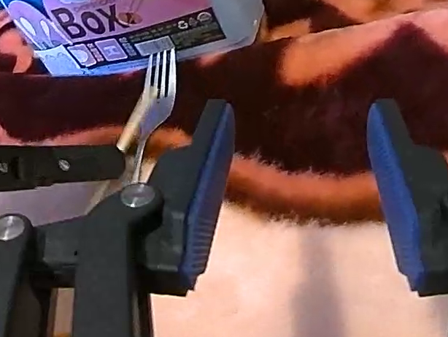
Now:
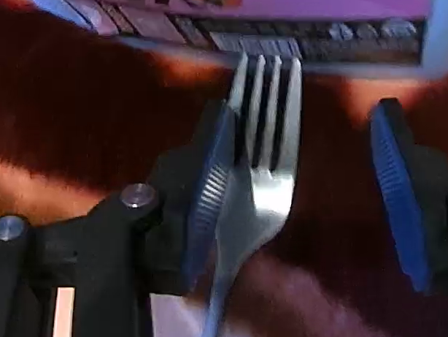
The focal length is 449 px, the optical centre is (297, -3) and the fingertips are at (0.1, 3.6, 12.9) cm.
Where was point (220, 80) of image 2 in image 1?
[143, 72]
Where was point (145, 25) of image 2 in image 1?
[108, 51]
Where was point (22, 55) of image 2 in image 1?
[42, 98]
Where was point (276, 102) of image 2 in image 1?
[164, 69]
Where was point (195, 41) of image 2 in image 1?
[130, 52]
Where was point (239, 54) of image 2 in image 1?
[149, 55]
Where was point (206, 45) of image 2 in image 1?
[135, 54]
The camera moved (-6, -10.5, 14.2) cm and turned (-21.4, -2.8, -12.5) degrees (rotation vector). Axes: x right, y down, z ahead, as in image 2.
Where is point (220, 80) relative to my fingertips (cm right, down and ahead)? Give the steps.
Same point in image 1: (143, 72)
Lens distortion: small
Corrected for the turn = (143, 72) rotated by (21.4, 2.8, 12.5) degrees = (170, -130)
Shift in y = -130 - 80 = -210 px
Pixels from centre = -130 - (-3) = -127 px
Depth = (focal length * move down - pixels from centre * move ahead) / shift = (449 * (-10.5) - (-127) * 14.2) / (-210) = (-4714.5 - (-1803.4)) / (-210) = -2911.1 / (-210) = 13.9 cm
Right of the camera = (x - centre x) * depth / focal length = (220 - 297) * 13.9 / 449 = -2.4 cm
Down from the camera = (y - centre y) * depth / focal length = (80 - (-3)) * 13.9 / 449 = 2.6 cm
Offset = (right, down, depth) - fingertips = (-2.4, 2.6, 13.9) - (0.1, 3.6, 12.9) = (-2.5, -1.0, 1.0) cm
If I closed now, would that point be between the fingertips? maybe
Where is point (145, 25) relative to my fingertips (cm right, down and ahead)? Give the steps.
Same point in image 1: (108, 51)
Lens distortion: significant, but it mostly cancels in the depth
Corrected for the turn = (108, 51) rotated by (21.4, 2.8, 12.5) degrees = (137, -159)
Shift in y = -159 - 25 = -184 px
Pixels from centre = -159 - (-3) = -156 px
Depth = (focal length * move down - pixels from centre * move ahead) / shift = (449 * (-10.5) - (-156) * 14.2) / (-184) = (-4714.5 - (-2215.2)) / (-184) = -2499.3 / (-184) = 13.6 cm
Right of the camera: about -4.8 cm
Down from the camera: about 0.9 cm
Offset = (right, down, depth) - fingertips = (-4.8, 0.9, 13.6) - (0.1, 3.6, 12.9) = (-4.9, -2.7, 0.7) cm
If I closed now, would that point be between the fingertips? no
